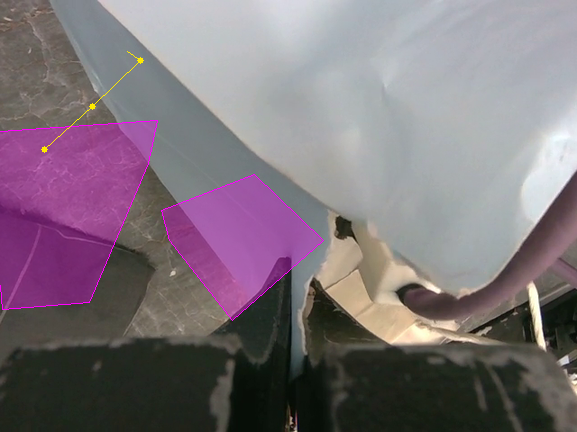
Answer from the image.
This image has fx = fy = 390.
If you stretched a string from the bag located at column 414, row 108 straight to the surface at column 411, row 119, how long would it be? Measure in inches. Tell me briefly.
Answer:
~0.1 inches
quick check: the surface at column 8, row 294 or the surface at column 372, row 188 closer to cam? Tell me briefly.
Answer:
The surface at column 372, row 188.
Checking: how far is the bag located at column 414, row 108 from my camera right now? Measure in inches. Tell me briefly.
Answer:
Roughly 3.8 inches from the viewpoint.
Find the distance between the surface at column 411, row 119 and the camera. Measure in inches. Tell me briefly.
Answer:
I'd say 3.8 inches.
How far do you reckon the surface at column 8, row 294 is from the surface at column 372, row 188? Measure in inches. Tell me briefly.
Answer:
It comes to 8.8 inches.
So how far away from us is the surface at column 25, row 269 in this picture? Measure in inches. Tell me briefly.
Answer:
Close to 9.0 inches.
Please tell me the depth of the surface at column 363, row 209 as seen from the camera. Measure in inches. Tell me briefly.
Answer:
About 4.2 inches from the camera.
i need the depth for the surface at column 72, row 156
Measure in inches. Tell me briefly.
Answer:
The surface at column 72, row 156 sits about 10.6 inches away.
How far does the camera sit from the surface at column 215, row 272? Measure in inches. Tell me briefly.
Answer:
It's 12.2 inches away.
